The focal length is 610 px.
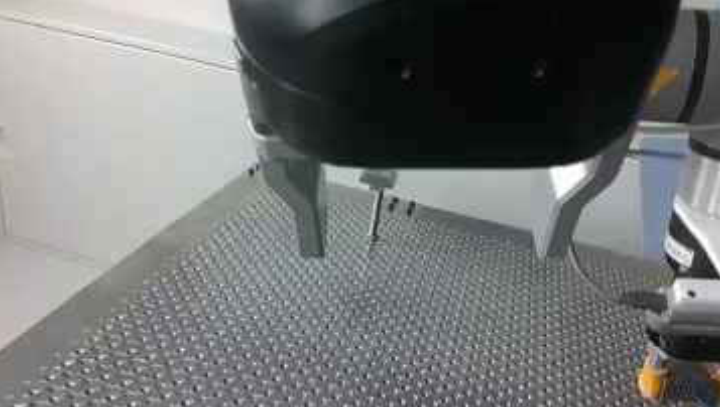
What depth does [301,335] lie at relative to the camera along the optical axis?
25.59 inches

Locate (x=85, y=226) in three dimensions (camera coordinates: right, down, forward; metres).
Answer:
(-0.830, 0.071, 1.897)

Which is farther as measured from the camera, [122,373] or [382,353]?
[382,353]

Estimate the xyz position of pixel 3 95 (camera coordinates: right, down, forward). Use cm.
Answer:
(-100.9, -30.5, 179.2)

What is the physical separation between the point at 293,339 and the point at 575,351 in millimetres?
324

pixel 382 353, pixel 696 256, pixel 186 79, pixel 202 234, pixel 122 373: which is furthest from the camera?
pixel 186 79

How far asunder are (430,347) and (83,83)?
1.388m

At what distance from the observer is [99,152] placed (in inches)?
69.35

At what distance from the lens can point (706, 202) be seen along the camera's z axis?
0.418 meters

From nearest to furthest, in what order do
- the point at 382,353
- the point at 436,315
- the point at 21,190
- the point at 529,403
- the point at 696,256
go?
the point at 696,256 < the point at 529,403 < the point at 382,353 < the point at 436,315 < the point at 21,190

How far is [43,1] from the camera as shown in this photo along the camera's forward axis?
1855 mm

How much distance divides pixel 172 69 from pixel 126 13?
395 millimetres

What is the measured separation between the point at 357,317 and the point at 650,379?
0.314 m

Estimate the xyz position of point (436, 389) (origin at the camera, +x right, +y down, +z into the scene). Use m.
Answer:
(0.076, 0.186, 0.602)

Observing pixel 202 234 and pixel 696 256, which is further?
pixel 202 234

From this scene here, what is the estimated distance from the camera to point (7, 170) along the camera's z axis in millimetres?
1907

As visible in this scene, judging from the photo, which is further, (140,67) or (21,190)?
(21,190)

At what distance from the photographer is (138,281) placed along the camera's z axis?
2.294 feet

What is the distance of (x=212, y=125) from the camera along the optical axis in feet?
5.253

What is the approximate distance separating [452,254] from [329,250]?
17.7 centimetres

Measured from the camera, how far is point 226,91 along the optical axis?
1547 millimetres

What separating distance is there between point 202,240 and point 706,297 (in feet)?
1.967

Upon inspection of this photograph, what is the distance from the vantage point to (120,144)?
5.666 ft
